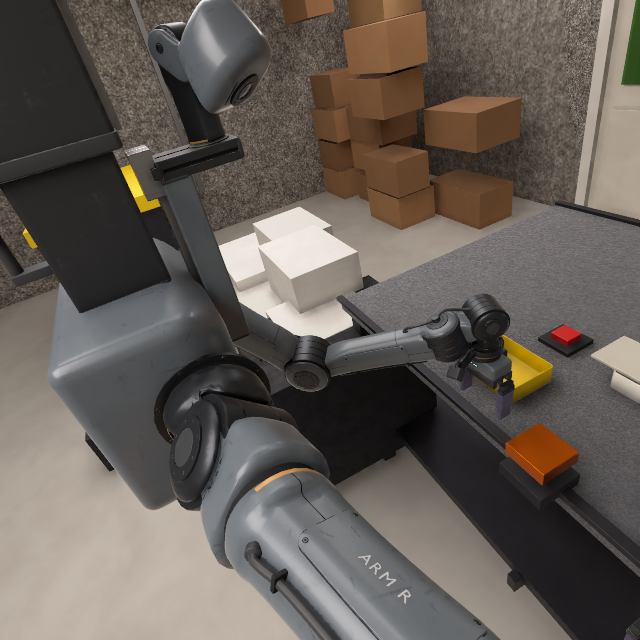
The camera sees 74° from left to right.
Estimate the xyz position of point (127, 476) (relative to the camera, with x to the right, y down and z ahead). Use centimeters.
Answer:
(-21.6, 17.5, 47.1)

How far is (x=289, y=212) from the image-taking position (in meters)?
2.263

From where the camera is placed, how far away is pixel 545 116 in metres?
3.367

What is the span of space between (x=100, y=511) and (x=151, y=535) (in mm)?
347

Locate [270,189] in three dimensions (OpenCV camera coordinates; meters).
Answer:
(-0.584, -1.539, 4.955)

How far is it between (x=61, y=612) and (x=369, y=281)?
1805 mm

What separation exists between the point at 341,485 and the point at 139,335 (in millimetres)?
1627

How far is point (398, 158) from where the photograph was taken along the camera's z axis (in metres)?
3.573

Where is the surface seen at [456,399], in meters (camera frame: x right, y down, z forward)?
(0.323, 0.188, 0.994)

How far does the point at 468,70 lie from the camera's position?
3869 millimetres

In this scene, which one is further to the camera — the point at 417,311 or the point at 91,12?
the point at 91,12

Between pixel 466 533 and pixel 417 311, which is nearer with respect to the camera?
pixel 417 311

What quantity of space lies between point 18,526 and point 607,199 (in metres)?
4.223

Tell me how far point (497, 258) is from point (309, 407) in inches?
33.52

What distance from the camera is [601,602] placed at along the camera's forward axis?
43.84 inches

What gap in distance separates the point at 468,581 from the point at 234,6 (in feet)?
5.575

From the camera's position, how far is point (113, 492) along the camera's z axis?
6.817 ft

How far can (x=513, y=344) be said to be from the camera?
1068 mm

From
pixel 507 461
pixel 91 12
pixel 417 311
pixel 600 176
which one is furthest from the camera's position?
pixel 91 12

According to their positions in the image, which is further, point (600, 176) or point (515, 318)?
point (600, 176)

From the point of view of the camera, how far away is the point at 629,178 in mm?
2940

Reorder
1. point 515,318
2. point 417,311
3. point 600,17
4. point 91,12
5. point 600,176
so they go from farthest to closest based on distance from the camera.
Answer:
1. point 91,12
2. point 600,176
3. point 600,17
4. point 417,311
5. point 515,318

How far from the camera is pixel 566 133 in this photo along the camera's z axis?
326.7cm
